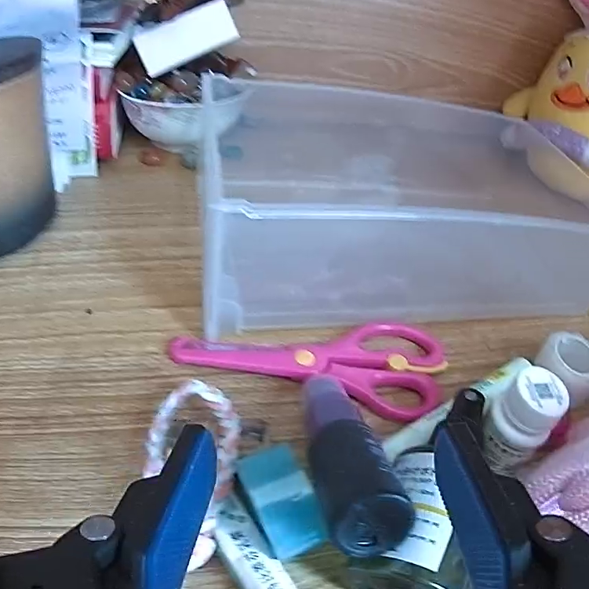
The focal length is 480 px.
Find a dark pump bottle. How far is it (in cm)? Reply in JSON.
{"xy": [368, 512], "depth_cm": 12.6}
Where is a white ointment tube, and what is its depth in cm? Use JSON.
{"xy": [263, 579], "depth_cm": 13.9}
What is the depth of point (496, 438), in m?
0.185
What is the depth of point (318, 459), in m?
0.149
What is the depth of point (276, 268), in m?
0.207
